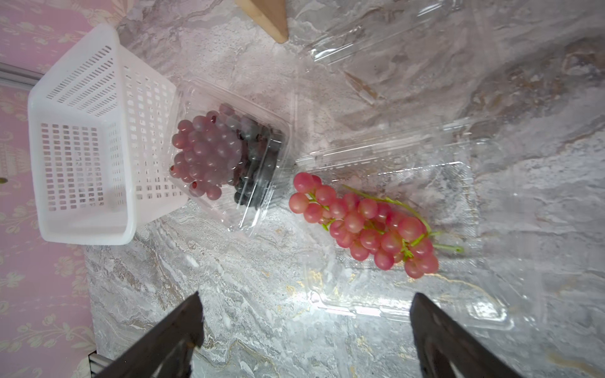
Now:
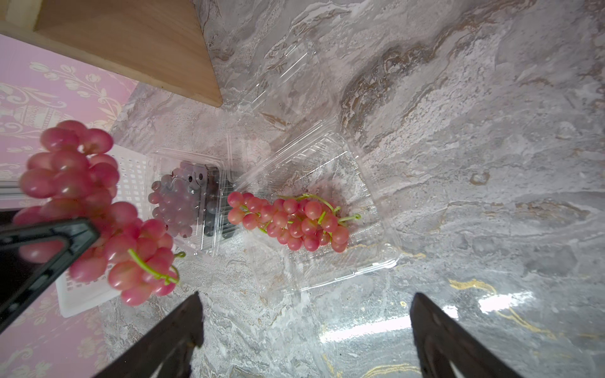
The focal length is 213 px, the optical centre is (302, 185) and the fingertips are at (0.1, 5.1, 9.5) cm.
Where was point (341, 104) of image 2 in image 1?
[472, 96]
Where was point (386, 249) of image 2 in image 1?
[472, 292]
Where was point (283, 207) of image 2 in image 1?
[358, 207]
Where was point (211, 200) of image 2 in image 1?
[261, 168]
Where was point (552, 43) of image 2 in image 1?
out of view
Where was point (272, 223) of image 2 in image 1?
[339, 222]
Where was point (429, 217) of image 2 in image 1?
[550, 277]
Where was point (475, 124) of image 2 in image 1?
out of view
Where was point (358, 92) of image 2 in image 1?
[505, 87]
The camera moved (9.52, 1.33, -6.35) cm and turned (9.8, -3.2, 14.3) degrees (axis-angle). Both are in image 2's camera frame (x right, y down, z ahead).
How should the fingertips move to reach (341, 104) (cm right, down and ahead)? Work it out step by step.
Same point in image 1: (472, 96)
Lens distortion: small
With the camera's turn undone = (472, 96) rotated by (-9.8, 3.2, -14.3) degrees = (457, 95)
Shift in x = 457 - 341 = 116 px
Pixels from centre = 457 - 302 = 155 px
Depth = (focal length * move right - pixels from centre * move ahead) / shift = (213 * 9.52 - 155 * (-6.35)) / 116 = (2027.76 - (-984.25)) / 116 = 3012.01 / 116 = 26.0 cm
Right of the camera ≈ 4.7 cm
Down from the camera ≈ -9.2 cm
From the fingertips = (right, down, depth) - fingertips = (4.7, -9.2, 26.0) - (0.1, 5.1, 9.5) = (4.6, -14.3, 16.5) cm
Between the fingers? no
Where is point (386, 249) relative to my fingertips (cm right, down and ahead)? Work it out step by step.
Same point in image 1: (472, 292)
Lens distortion: small
With the camera's turn undone = (472, 292) rotated by (-9.8, 3.2, -14.3) degrees = (540, 293)
Shift in x = 540 - 386 = 154 px
Pixels from centre = 540 - 302 = 238 px
Depth = (focal length * move right - pixels from centre * move ahead) / shift = (213 * 9.52 - 238 * (-6.35)) / 154 = (2027.76 - (-1511.3)) / 154 = 3539.06 / 154 = 23.0 cm
Right of the camera ≈ 9.1 cm
Down from the camera ≈ 6.5 cm
From the fingertips = (right, down, depth) - fingertips = (9.1, 6.5, 23.0) - (0.1, 5.1, 9.5) = (9.0, 1.4, 13.5) cm
Between the fingers? no
